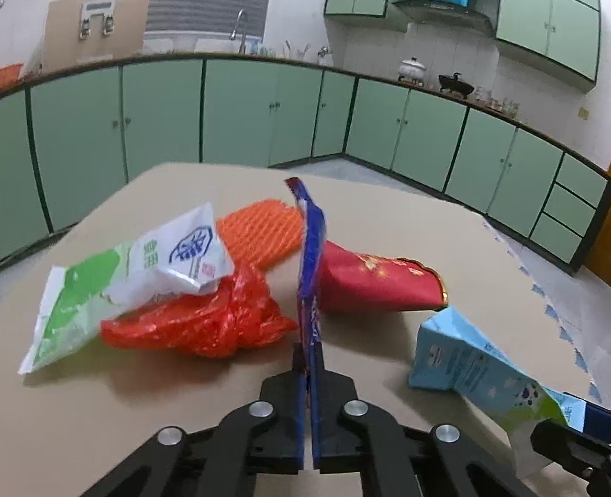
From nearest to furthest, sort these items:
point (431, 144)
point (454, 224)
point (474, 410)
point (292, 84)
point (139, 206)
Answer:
1. point (474, 410)
2. point (139, 206)
3. point (454, 224)
4. point (292, 84)
5. point (431, 144)

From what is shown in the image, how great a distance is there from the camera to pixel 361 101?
213.7cm

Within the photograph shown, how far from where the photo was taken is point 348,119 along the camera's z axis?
2.265 meters

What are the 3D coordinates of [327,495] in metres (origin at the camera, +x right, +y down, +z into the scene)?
(0.011, 0.117, 0.103)

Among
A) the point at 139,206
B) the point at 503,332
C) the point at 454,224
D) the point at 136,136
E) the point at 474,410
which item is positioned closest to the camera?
the point at 474,410

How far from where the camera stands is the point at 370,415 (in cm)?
7.0

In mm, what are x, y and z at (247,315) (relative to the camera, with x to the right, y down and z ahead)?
(-34, 38, 165)

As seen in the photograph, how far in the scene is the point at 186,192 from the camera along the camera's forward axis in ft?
1.168

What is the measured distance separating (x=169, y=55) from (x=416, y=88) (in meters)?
1.636

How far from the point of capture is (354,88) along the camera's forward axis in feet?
6.950

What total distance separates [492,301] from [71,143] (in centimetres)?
144.7

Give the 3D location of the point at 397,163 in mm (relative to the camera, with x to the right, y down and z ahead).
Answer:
(710, -673, 2142)

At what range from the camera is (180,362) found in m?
0.157

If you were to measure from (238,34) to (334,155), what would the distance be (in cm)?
126.3

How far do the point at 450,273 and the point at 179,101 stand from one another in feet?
4.671

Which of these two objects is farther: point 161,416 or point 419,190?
point 419,190

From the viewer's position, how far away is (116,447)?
10.2 centimetres

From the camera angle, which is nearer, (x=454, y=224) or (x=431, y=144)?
(x=454, y=224)

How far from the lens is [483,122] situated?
156.4cm

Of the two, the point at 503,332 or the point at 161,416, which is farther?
the point at 503,332

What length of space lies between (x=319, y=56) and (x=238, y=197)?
2603 millimetres

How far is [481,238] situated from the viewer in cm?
35.5

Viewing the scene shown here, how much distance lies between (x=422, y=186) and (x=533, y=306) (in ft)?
6.556
